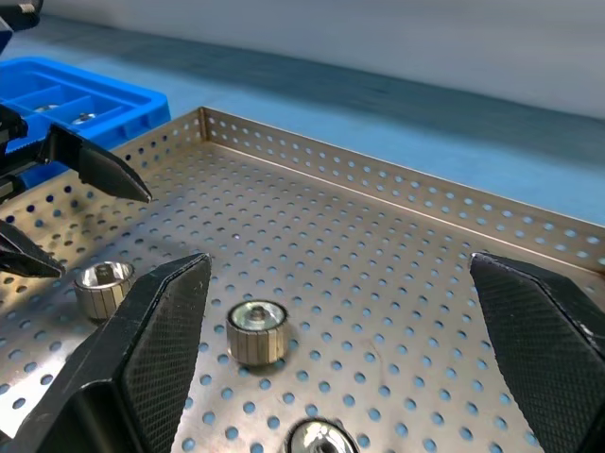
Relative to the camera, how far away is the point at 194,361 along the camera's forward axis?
0.271 feet

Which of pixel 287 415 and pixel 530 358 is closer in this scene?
pixel 530 358

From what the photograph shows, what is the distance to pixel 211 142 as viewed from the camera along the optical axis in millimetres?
403

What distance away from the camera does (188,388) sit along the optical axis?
0.258 feet

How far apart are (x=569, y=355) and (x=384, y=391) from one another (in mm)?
158

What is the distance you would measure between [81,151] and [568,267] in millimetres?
350

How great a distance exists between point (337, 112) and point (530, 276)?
0.418 metres

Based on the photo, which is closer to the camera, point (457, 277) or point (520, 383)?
point (520, 383)

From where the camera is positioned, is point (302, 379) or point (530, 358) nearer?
point (530, 358)

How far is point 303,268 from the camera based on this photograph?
270mm

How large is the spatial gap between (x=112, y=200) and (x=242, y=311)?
0.183 m

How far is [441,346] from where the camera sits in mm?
225

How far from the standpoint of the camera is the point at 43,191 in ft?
0.881

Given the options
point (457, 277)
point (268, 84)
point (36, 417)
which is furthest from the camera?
point (268, 84)

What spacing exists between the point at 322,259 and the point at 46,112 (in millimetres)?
311

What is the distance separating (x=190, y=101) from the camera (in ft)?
1.575

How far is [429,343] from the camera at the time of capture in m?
0.226

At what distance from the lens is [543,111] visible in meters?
0.482

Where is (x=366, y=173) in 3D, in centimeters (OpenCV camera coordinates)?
(5.8, -5.0, 33.3)

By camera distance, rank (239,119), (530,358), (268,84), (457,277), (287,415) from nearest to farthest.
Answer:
(530,358)
(287,415)
(457,277)
(239,119)
(268,84)

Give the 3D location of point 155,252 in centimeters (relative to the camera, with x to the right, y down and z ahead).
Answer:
(-10.9, 1.8, 27.6)

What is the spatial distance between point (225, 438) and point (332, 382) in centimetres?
6.2

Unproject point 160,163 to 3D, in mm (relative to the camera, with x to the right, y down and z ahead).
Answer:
(-137, -64, 361)
